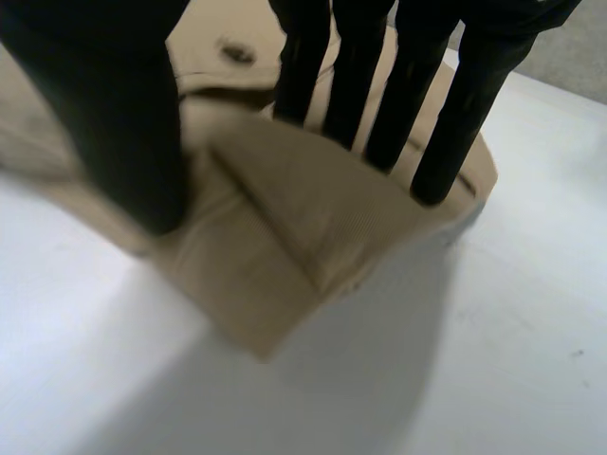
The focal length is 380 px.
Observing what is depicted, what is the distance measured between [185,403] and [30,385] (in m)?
0.038

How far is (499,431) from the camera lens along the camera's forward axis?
0.351 feet

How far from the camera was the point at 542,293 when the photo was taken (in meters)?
0.160

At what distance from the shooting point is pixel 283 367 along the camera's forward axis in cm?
10.8

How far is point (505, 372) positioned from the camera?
0.124 m

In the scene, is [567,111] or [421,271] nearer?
[421,271]

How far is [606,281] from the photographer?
0.586ft

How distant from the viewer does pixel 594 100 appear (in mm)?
549

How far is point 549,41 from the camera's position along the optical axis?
55.0 cm

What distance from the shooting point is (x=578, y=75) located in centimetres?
54.9

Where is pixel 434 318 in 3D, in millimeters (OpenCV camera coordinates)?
(49, 34, 136)

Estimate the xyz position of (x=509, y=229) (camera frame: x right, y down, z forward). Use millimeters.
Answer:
(111, 3, 196)

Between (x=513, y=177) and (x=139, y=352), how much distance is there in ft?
0.810

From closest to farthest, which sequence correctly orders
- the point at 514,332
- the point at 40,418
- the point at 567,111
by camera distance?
1. the point at 40,418
2. the point at 514,332
3. the point at 567,111

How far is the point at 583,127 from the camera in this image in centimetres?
39.8

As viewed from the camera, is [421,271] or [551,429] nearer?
[551,429]

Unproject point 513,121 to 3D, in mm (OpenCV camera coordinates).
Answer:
(202, -97, 351)

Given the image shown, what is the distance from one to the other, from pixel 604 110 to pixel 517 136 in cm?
31.5

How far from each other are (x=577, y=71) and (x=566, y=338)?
22.69 inches

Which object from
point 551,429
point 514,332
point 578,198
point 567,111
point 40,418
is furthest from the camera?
point 567,111

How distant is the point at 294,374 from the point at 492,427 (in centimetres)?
6.0

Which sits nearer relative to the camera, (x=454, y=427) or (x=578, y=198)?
(x=454, y=427)

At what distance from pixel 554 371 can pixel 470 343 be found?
30 mm
